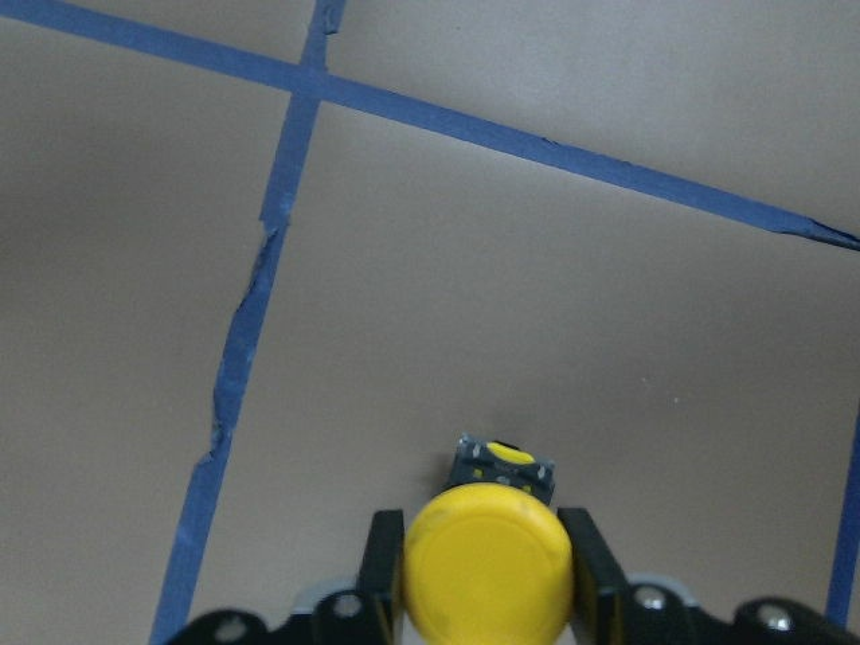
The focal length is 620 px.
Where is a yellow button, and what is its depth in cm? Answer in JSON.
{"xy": [488, 558], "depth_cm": 12.8}
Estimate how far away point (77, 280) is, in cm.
20.1
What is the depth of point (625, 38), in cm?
23.7
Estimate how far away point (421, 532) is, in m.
0.131
